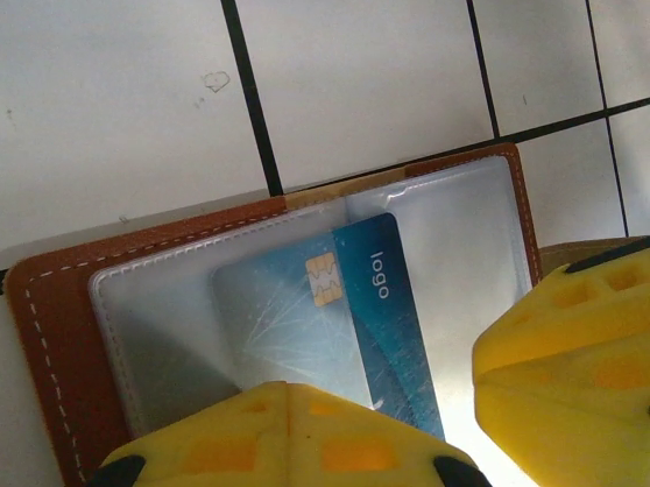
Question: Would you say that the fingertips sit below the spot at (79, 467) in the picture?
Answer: No.

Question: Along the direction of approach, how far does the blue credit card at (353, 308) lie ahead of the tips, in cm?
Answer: That'd be 2.2 centimetres.

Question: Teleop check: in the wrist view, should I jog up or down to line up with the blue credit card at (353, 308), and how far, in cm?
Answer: Just 1.0 centimetres up.

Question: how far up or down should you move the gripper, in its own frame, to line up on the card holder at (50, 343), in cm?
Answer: Just 2.3 centimetres up.

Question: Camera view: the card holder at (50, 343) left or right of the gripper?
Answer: Left, I think.

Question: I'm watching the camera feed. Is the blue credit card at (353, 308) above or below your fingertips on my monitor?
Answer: The blue credit card at (353, 308) appears above the fingertips in the picture.

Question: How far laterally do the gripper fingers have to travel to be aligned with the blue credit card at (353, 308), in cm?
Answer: That's 1.7 centimetres to the right.

